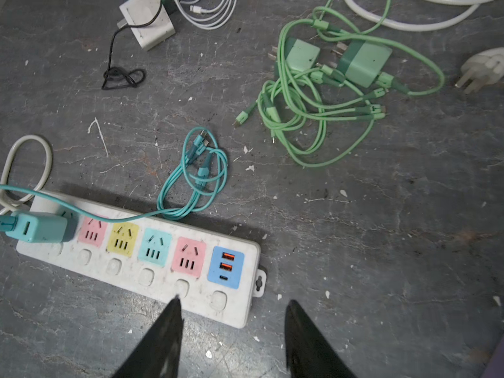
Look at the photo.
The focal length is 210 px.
the white adapter at (139, 9) lateral side vs the fingertips: left
distance from fingertips to the white power strip at (160, 258) (meters): 0.164
Image vertical correction to aim the gripper at the white adapter at (139, 9): up
